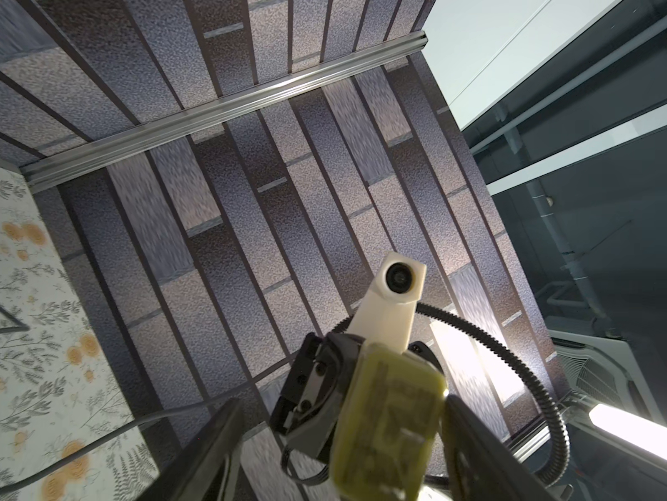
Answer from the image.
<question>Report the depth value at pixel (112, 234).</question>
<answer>0.597 metres</answer>
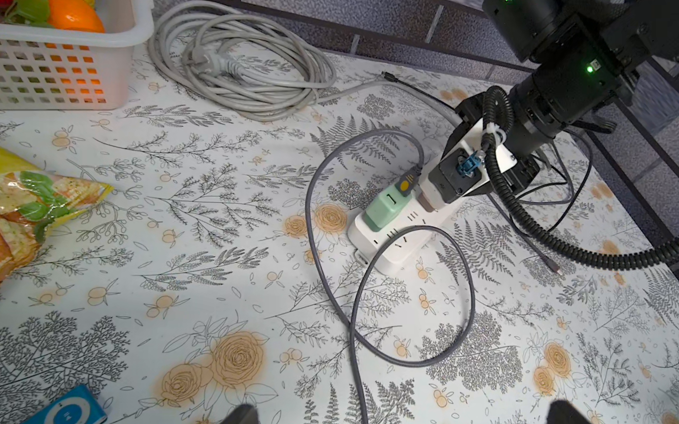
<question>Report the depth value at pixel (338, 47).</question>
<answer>0.659 metres</answer>
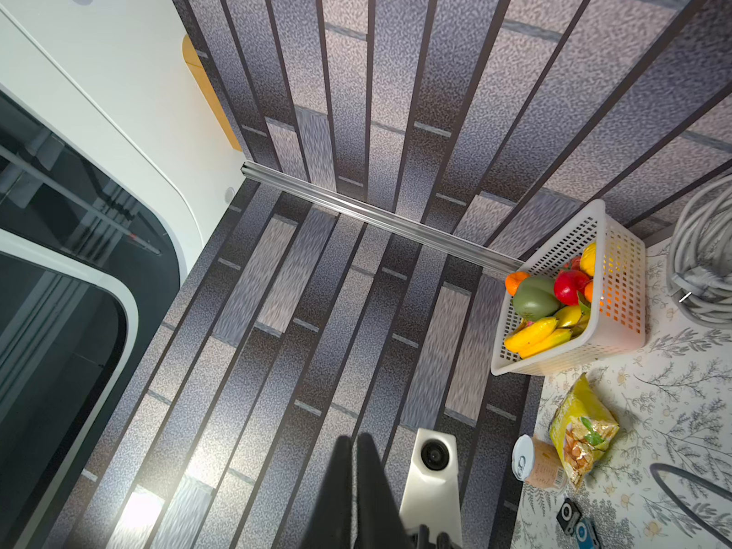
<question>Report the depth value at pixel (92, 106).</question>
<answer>1.410 metres</answer>
